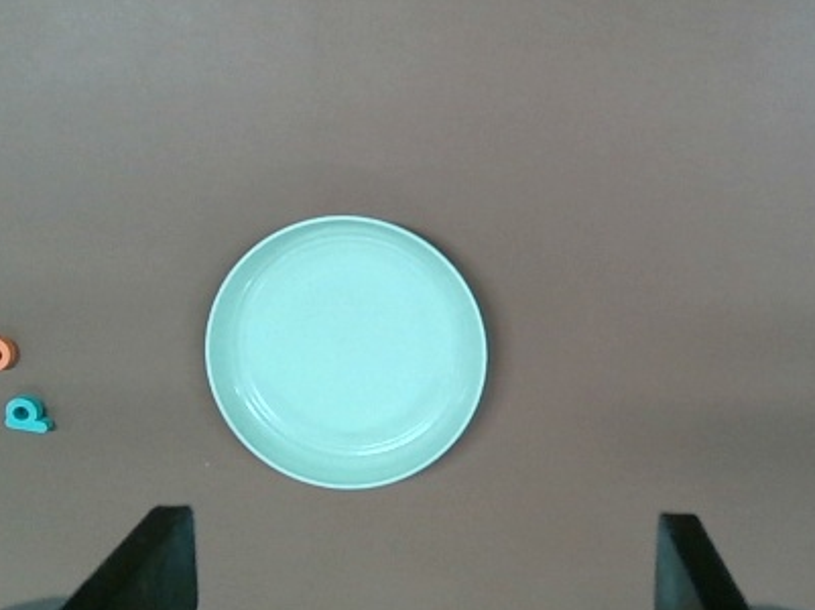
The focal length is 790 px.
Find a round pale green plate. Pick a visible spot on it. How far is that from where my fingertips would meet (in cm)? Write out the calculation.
Where the fingertips would meet: pixel (433, 529), depth ≈ 16.4 cm
Round pale green plate: pixel (346, 356), depth ≈ 57.4 cm
Ahead = object depth − fingertip depth = 57.4 − 16.4 = 41.0 cm
Right of the fingertips ≈ -9.0 cm
Down from the fingertips ≈ 2.3 cm
Distance = √(ahead² + right² + down²) = √(41.0² + (-9.0)² + 2.3²) = 42.0 cm
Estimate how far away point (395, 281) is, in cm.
56.4
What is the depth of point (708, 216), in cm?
56.1
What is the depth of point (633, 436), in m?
0.584
